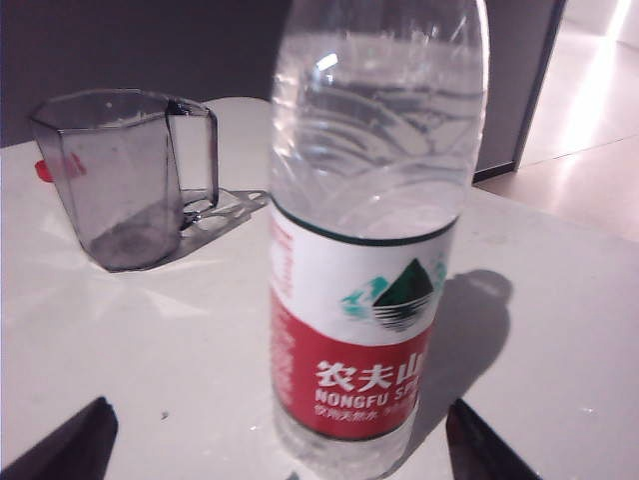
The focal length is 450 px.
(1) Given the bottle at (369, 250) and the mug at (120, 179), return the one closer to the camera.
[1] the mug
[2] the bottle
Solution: 2
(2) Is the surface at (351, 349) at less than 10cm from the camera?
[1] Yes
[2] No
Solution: 2
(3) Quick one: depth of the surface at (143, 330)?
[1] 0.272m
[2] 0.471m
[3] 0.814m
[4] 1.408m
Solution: 1
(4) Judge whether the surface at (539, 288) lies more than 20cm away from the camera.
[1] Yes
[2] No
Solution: 1
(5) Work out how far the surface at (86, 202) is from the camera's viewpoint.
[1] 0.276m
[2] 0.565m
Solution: 1
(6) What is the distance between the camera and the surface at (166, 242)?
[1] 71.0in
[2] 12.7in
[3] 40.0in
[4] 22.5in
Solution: 2
